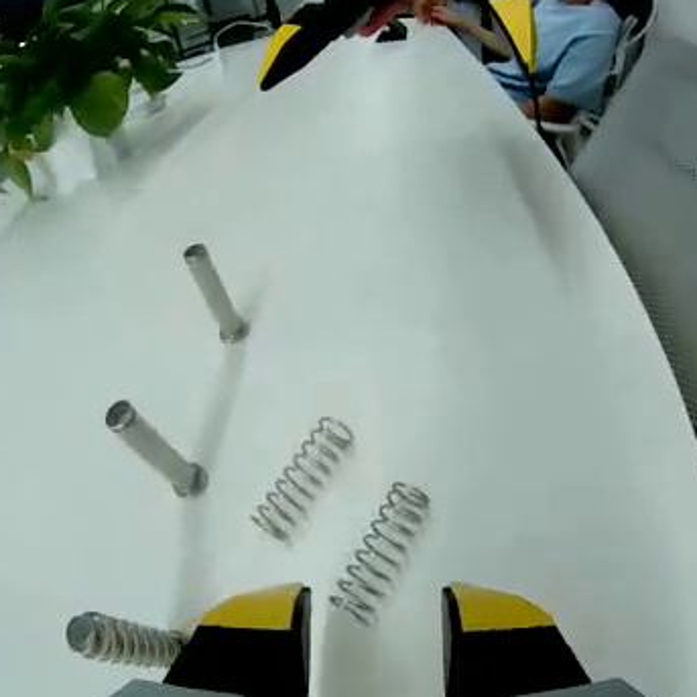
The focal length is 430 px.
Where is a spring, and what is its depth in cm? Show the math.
Pixel: (289, 502)
Edge pixels: (268, 530), (342, 423)
Span in pixels = sqrt((342 - 268)^2 + (530 - 423)^2) = 130 px
Physical span ≈ 5.5 cm
Depth = focal length * physical span / span in pixels = 430 * 5.5 / 130 = 18.2 cm
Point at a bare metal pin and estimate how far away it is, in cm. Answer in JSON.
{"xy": [189, 478], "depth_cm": 17.2}
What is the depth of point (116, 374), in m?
0.223
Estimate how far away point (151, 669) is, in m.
0.132
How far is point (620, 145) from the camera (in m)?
0.239
